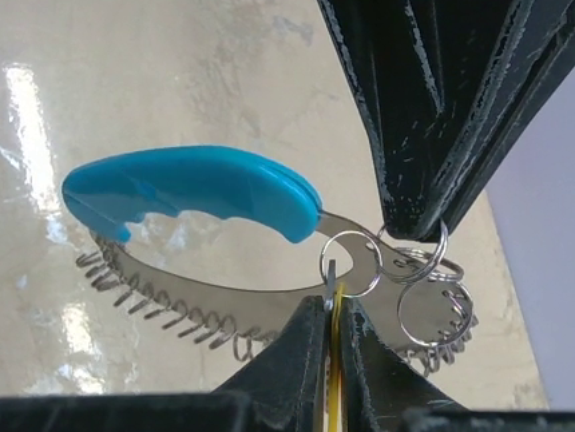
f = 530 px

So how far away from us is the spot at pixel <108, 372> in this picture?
Approximately 0.438 m
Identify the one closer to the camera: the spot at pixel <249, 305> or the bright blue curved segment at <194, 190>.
The bright blue curved segment at <194, 190>
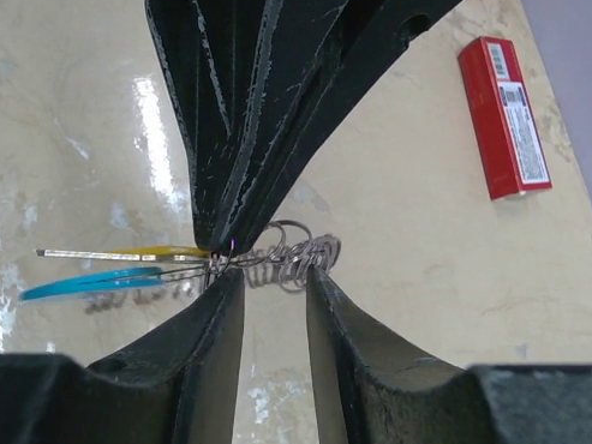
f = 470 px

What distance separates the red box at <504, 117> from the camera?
Approximately 0.529 m
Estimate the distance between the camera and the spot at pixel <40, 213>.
Approximately 0.379 m
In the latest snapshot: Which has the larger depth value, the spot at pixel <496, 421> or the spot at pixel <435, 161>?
The spot at pixel <435, 161>
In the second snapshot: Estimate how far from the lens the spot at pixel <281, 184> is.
Approximately 0.128 m
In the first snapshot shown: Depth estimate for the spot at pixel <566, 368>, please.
Approximately 0.672 m
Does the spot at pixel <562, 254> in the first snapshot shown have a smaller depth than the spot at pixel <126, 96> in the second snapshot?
No
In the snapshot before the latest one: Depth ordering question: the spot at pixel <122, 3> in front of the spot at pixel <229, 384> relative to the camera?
No
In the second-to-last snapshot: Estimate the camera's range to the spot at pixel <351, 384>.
Approximately 0.085 m
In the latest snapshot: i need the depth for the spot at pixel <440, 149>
Approximately 0.540 m
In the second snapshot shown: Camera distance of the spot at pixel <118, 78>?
Approximately 0.426 m
